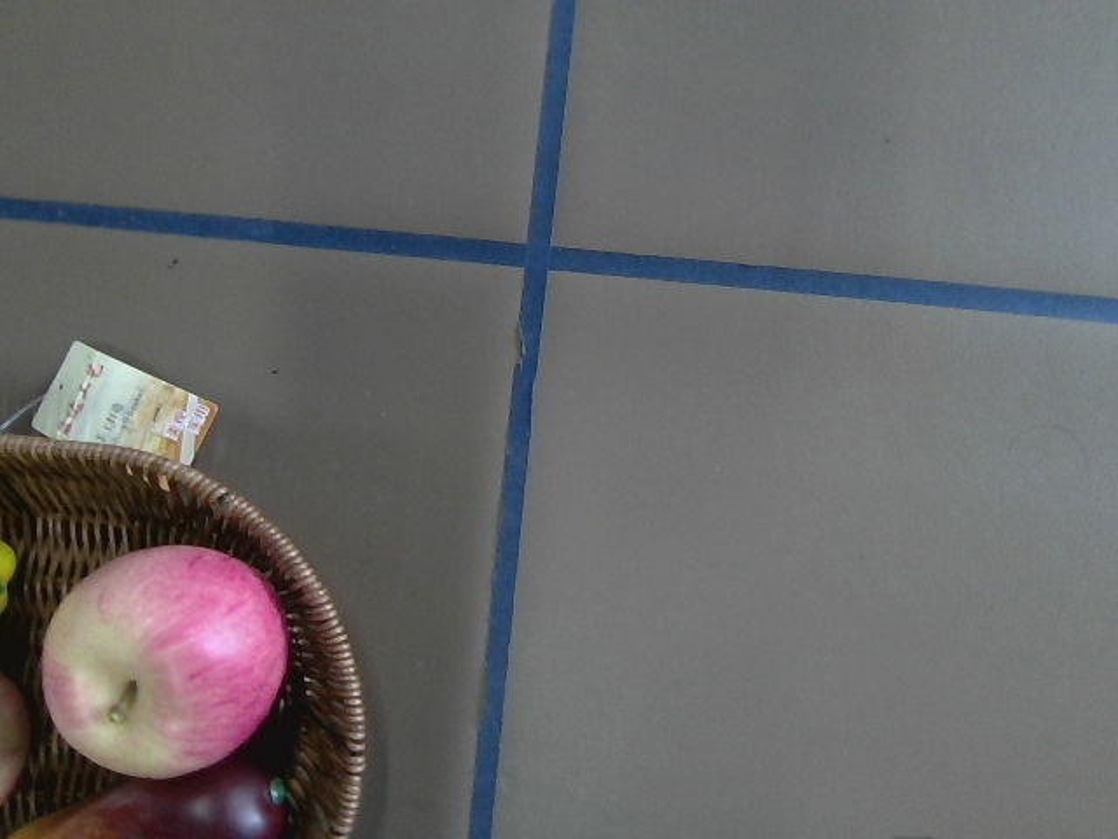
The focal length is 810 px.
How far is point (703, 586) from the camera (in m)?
0.347
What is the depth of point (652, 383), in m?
0.344
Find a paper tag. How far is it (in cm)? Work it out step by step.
Position in the image: (126, 402)
Edges: (51, 384), (199, 451)
Size in pixels = sqrt((199 - 51)**2 + (451 - 384)**2) = 162 px
Actual size ~ 7.3 cm
Depth = focal length * actual size / size in pixels = 810 * 7.3 / 162 = 36.5 cm
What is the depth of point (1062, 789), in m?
0.341
